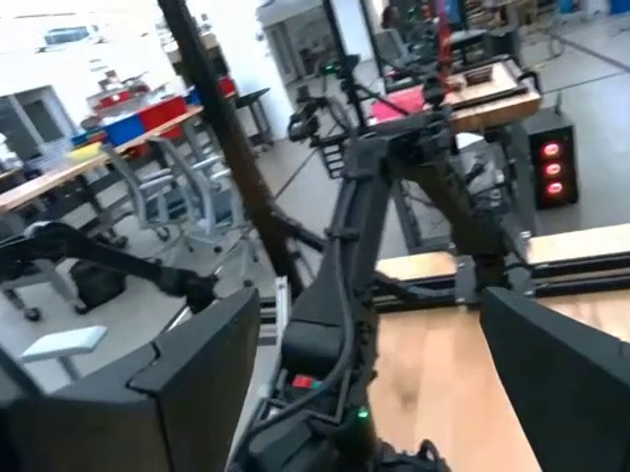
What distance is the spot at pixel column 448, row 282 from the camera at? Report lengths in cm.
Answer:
Its depth is about 77.1 centimetres.
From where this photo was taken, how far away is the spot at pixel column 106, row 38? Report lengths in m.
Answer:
Looks like 5.256 metres.
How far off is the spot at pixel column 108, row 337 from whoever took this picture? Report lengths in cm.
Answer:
Approximately 291.3 centimetres.
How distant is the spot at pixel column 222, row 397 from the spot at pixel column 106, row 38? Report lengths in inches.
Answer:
It's about 245.6 inches.
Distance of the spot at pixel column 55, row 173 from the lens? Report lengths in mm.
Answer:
It's 3532 millimetres away.
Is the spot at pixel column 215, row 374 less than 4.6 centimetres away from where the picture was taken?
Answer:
Nope.
